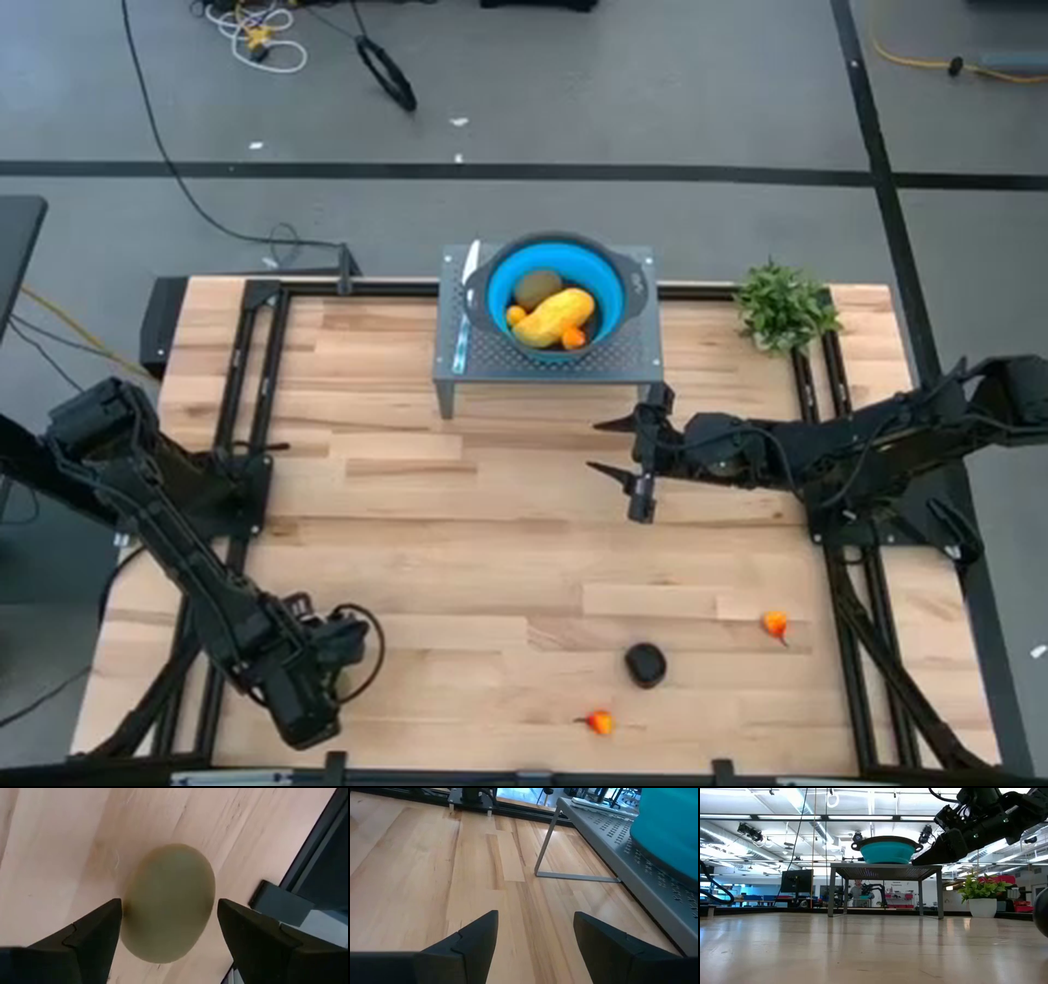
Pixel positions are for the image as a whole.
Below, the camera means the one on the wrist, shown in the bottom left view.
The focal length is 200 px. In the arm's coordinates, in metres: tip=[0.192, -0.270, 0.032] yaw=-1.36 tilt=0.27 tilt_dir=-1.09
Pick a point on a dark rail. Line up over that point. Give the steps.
Dark rail: pixel (318, 854)
Where the gripper would land: (154, 888)
Error right in the picture ≈ 0.137 m
Error up in the picture ≈ 0.020 m
Picture right, in the arm's axes = (cos(yaw), sin(yaw)) = (cos(-1.36), sin(-1.36)) = (0.209, -0.978)
Picture up, in the arm's axes = (-sin(yaw), cos(yaw)) = (0.978, 0.209)
Move = error right × picture right + error up × picture up = 0.137 × (0.209, -0.978) + 0.020 × (0.978, 0.209) = (0.048, -0.130) m
New position = tip + move = (0.192, -0.270) + (0.048, -0.130) = (0.240, -0.400) m
Distance to move = √(0.048² + (-0.130)²) = 0.139 m
Lined up before the move (within 0.02 m)? 0.139 ≥ 0.02, so no
